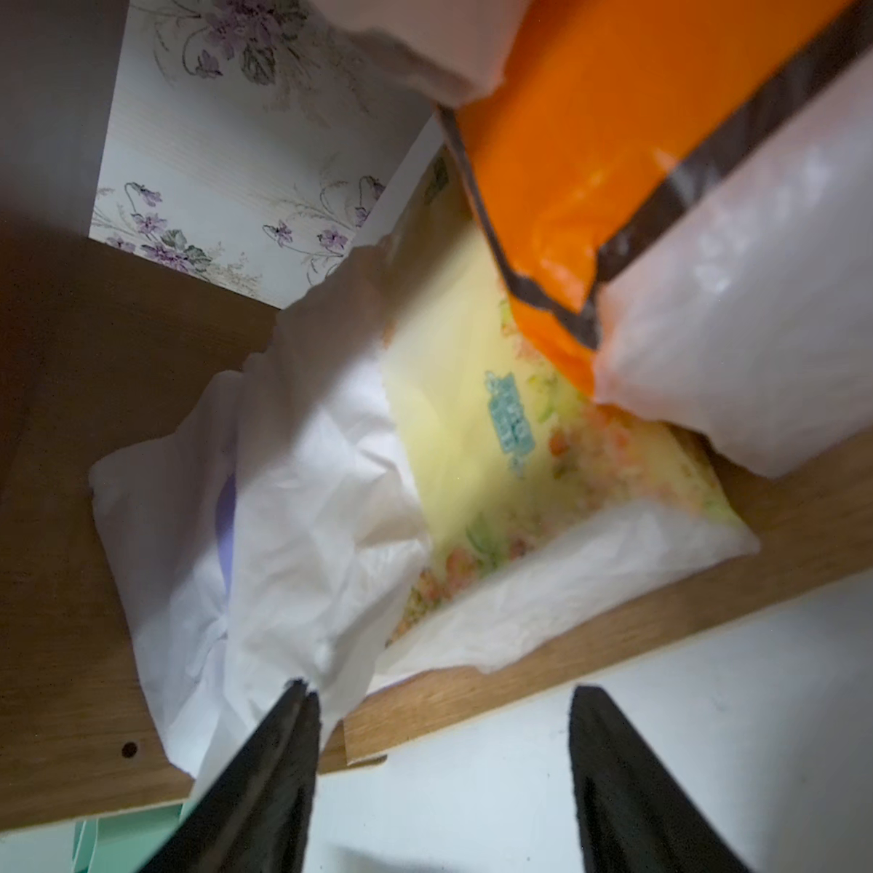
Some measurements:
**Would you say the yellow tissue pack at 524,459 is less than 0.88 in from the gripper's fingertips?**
No.

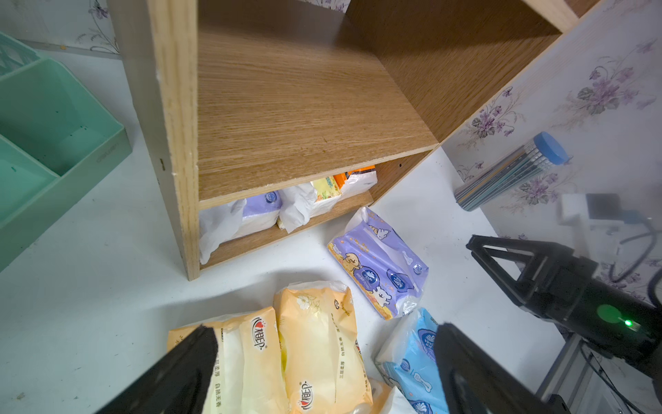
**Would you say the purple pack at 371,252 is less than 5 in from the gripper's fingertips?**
No.

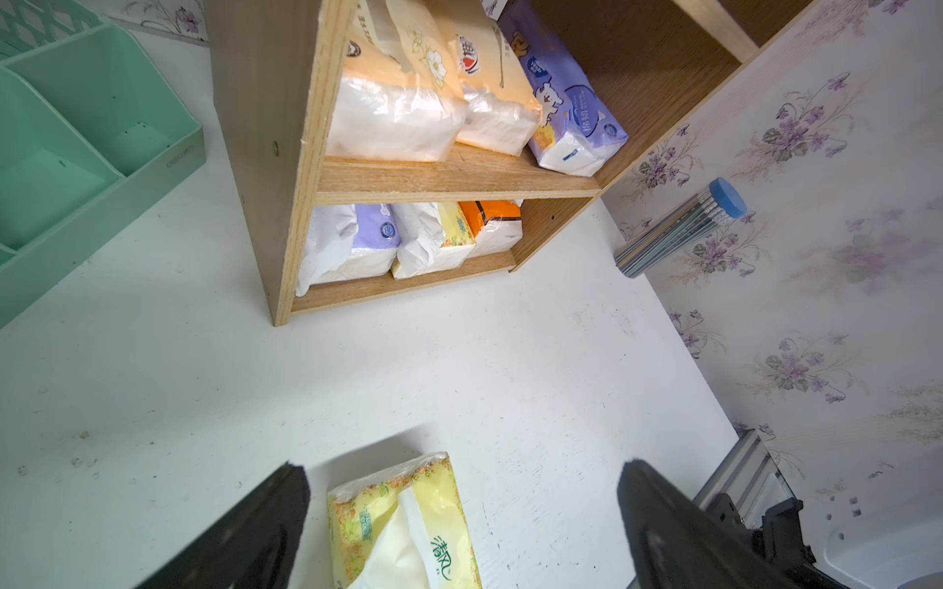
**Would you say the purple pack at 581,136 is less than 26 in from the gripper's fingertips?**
Yes.

